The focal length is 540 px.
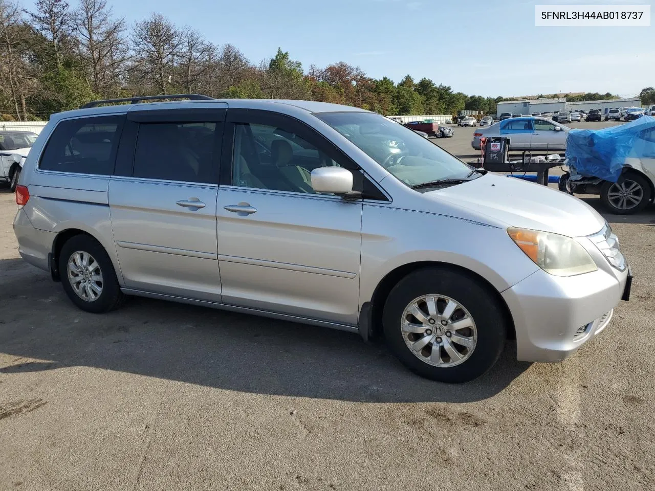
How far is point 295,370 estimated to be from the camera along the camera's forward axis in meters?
3.80

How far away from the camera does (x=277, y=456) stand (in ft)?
9.32

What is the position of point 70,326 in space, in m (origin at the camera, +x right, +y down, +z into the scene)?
(-2.28, 0.72, 4.77)

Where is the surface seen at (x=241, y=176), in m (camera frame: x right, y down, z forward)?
(-0.66, -0.52, 4.08)

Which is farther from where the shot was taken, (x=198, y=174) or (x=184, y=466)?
(x=198, y=174)

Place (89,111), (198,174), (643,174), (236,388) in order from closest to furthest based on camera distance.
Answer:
(236,388), (198,174), (89,111), (643,174)

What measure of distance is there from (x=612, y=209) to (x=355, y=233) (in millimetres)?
7375

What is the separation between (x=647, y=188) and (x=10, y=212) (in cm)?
1220

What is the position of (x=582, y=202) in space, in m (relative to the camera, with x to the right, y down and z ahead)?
(1.93, -0.32, 4.08)

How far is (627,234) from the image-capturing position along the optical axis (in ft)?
25.2

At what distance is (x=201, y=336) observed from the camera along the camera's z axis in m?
4.45

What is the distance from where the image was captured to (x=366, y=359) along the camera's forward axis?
12.9 ft

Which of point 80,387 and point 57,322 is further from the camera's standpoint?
point 57,322

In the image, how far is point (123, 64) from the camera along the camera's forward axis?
41406 mm

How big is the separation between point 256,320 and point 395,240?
185cm

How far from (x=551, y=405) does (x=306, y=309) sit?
1.71 metres

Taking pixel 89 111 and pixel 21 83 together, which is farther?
pixel 21 83

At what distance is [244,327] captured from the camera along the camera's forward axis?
463 centimetres

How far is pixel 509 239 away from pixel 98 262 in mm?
3526

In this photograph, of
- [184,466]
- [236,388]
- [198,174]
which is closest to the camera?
[184,466]

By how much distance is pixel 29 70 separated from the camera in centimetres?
3612

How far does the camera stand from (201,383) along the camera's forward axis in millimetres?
3662

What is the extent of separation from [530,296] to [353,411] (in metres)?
1.25
